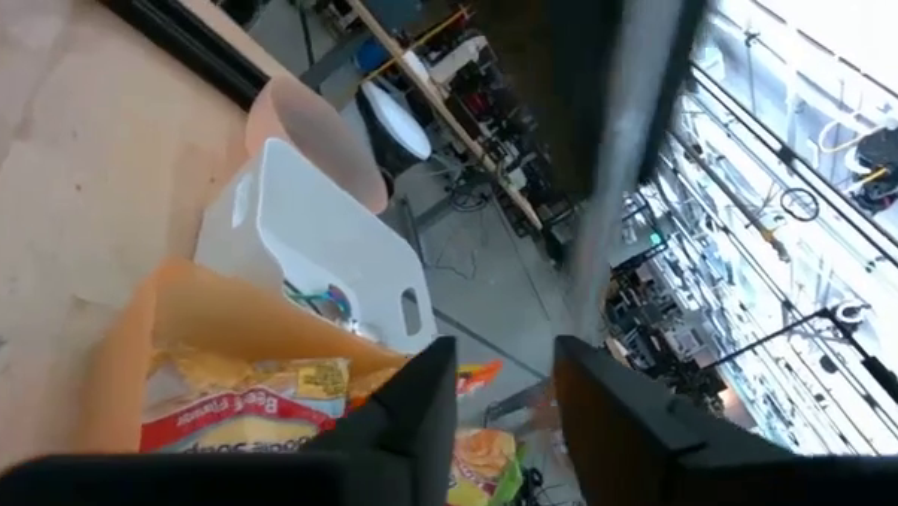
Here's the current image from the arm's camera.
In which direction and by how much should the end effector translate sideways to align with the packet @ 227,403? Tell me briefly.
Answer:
About 12.8 cm left.
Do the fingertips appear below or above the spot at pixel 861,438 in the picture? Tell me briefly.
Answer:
The fingertips appear above the spot at pixel 861,438 in the picture.
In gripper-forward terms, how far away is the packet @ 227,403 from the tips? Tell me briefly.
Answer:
Looks like 10.7 cm.
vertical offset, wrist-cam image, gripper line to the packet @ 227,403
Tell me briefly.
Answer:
Go 9.3 cm down.
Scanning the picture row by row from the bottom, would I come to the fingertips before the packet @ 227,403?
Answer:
No.
